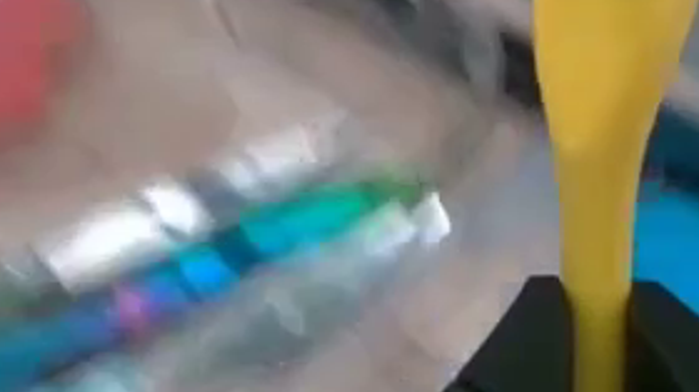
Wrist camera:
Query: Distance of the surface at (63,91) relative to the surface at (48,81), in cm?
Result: 0.7
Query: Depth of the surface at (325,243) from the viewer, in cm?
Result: 30.3
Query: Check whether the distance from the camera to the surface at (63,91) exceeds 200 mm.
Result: Yes.
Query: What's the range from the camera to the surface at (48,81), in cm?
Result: 35.6
